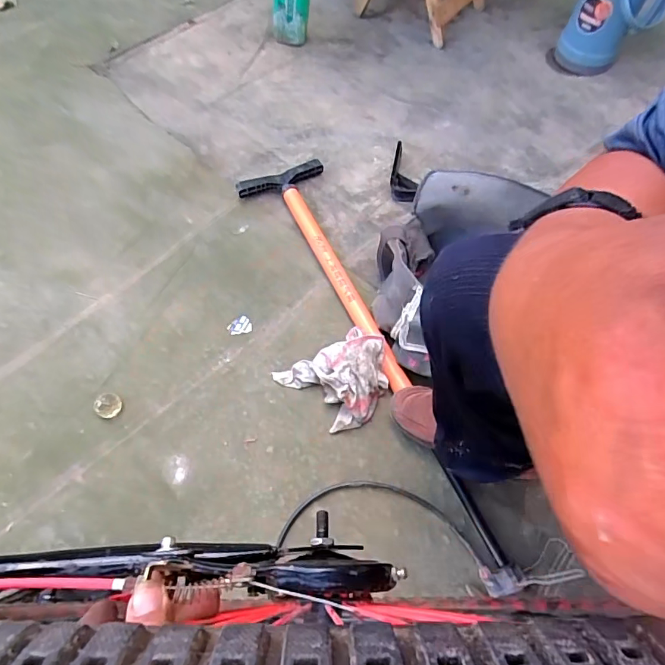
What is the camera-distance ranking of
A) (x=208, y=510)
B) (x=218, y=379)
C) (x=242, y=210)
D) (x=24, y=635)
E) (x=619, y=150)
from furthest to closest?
1. (x=242, y=210)
2. (x=218, y=379)
3. (x=208, y=510)
4. (x=619, y=150)
5. (x=24, y=635)

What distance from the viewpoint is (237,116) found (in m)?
1.178

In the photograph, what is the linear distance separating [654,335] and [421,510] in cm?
69.1

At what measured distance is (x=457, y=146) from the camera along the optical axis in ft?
3.680

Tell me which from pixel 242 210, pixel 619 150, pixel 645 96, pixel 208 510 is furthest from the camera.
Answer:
pixel 645 96

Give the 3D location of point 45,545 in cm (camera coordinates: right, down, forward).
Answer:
(-41.6, 30.9, 65.3)

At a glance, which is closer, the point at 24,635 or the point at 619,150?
the point at 24,635

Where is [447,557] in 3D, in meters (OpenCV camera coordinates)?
(0.172, 0.337, 0.674)

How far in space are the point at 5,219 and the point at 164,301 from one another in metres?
0.410

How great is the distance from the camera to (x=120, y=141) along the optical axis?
1093mm

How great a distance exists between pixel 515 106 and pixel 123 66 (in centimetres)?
107.3

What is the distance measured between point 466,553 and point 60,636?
679 mm

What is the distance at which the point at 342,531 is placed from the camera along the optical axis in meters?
0.677

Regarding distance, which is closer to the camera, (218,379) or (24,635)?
(24,635)

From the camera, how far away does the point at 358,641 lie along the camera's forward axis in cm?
9.5

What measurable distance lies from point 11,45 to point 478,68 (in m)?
1.340

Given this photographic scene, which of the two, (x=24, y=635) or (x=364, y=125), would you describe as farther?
(x=364, y=125)

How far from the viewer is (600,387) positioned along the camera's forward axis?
81mm

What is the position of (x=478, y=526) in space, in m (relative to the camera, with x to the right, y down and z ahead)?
(0.220, 0.292, 0.680)

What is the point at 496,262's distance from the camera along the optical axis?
36.4cm

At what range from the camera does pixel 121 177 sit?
1033mm

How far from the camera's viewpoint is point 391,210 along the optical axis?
1004 millimetres

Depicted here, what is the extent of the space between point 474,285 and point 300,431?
1.566 feet
